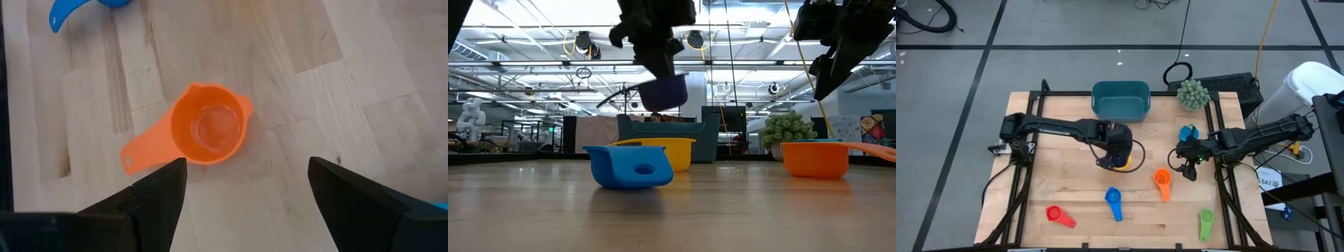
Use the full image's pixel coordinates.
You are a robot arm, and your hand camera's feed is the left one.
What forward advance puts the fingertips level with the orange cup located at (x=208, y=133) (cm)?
Approximately 12.3 cm.

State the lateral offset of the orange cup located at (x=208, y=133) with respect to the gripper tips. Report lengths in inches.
Left: 1.1 in.

